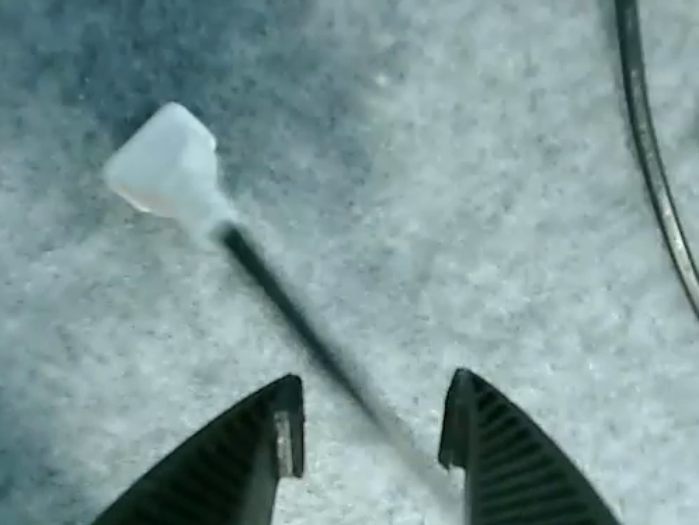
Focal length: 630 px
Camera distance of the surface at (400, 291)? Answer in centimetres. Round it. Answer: The surface at (400, 291) is at a depth of 17 centimetres.
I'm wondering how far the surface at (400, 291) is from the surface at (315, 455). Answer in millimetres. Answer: The surface at (315, 455) and the surface at (400, 291) are 54 millimetres apart.
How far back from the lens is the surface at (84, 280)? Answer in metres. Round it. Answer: From where the picture was taken, the surface at (84, 280) is about 0.16 metres away.
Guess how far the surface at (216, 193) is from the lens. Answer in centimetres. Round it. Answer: The estimated depth of the surface at (216, 193) from the camera is 16 centimetres.
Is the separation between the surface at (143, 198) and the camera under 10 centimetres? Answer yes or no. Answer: no
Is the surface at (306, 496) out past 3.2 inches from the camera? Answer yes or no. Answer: yes
